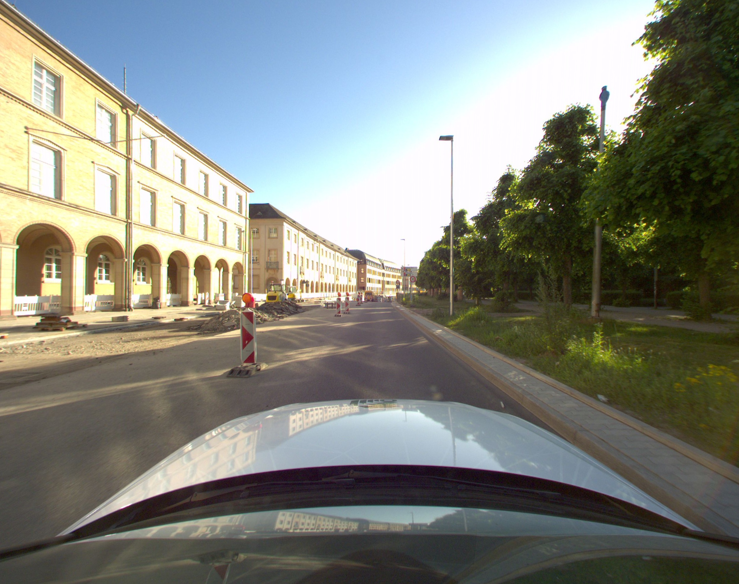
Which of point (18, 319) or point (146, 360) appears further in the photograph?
point (18, 319)

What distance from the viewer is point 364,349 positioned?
7701 mm

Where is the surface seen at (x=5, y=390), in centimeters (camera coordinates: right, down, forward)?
(-648, 173, 511)

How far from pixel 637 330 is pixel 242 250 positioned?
3441cm

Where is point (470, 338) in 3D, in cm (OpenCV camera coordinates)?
(279, 128, 792)

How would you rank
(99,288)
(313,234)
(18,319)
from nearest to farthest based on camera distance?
(18,319), (99,288), (313,234)

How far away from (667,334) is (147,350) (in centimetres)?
1609

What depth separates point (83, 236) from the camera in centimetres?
1606

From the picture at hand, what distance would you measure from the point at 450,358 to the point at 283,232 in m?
44.6

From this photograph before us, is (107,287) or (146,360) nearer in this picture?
(146,360)

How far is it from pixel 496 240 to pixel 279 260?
3573 centimetres

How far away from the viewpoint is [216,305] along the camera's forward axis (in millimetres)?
27509

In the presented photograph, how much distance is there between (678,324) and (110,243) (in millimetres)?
31066

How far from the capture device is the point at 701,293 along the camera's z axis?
14111mm

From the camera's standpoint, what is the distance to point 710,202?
641 cm

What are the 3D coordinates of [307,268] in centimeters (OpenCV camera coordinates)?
(-1289, -485, 5920)

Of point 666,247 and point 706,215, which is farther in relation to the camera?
point 666,247

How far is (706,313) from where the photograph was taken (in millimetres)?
13832

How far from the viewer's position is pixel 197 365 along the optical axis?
6072 mm

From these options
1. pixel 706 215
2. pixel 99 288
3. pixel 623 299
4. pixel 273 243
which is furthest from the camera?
pixel 273 243

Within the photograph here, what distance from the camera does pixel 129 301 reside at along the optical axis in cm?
1892

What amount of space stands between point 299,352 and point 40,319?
50.4ft

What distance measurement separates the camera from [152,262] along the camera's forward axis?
854 inches
